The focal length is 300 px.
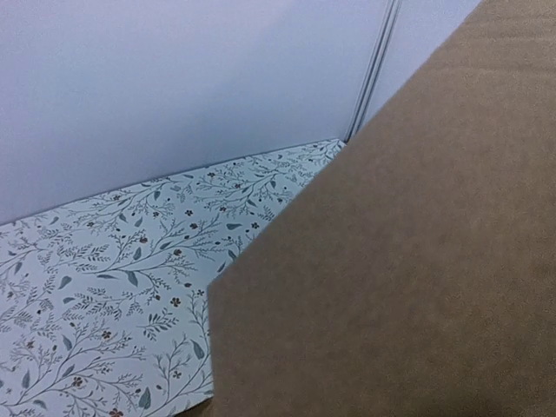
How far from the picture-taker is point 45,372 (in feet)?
0.977

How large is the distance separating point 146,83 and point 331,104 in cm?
56.4

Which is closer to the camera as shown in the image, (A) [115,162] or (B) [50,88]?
(B) [50,88]

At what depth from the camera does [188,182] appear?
0.679m

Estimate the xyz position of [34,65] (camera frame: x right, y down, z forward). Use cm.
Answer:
(-41.2, -23.7, 35.2)

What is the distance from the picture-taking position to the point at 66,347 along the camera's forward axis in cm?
33.8

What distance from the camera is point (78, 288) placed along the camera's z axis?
16.47 inches

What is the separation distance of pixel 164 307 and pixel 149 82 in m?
0.419

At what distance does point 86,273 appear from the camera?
0.445 meters

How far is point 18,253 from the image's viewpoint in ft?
1.400

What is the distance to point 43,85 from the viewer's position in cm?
38.5

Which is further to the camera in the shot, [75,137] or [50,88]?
[75,137]

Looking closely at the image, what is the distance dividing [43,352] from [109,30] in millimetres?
542

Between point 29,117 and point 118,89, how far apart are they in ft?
0.602

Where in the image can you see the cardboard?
(391, 287)

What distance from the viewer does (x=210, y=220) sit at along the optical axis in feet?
1.977

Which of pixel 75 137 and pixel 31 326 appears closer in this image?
pixel 31 326

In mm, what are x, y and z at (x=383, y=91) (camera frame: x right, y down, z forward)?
(353, -366, 875)
